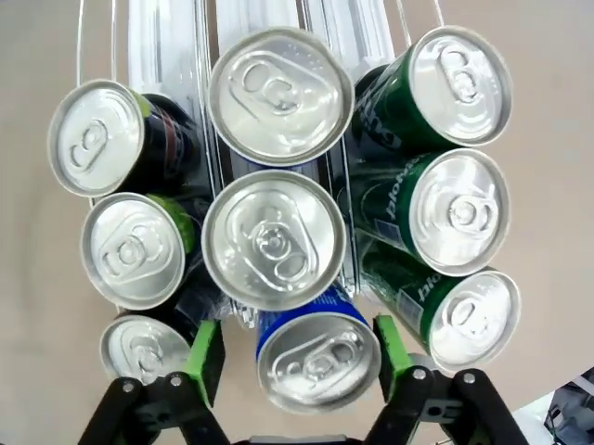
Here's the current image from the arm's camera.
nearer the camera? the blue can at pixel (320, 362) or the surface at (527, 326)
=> blue can at pixel (320, 362)
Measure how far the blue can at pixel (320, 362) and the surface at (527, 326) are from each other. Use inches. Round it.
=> 12
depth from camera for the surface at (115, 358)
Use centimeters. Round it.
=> 14
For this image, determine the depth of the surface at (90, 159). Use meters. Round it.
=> 0.12
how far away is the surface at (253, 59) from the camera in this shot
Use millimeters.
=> 109
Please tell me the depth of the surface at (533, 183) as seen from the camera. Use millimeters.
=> 277
